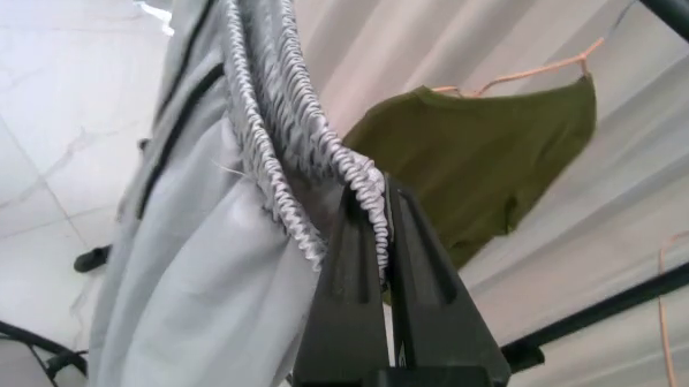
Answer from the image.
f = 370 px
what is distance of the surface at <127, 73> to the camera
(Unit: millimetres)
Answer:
1431mm.
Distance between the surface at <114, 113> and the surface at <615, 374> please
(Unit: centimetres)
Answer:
183.4cm.
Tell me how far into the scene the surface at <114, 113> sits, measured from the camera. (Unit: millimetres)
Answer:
1286mm.
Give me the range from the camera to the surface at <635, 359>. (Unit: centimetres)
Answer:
107.3cm.
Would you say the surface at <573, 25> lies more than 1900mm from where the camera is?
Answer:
No.
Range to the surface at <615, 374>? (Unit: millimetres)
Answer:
1116mm.
